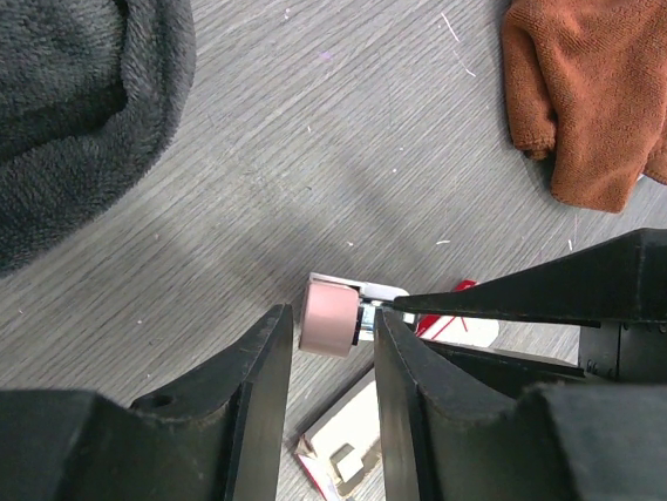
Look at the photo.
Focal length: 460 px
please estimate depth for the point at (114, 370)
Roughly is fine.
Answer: 7 in
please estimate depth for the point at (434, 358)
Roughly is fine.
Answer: 4 in
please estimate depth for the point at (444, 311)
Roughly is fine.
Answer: 7 in
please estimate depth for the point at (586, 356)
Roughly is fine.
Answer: 7 in
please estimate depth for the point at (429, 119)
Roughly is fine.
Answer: 10 in
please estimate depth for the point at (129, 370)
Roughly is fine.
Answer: 7 in
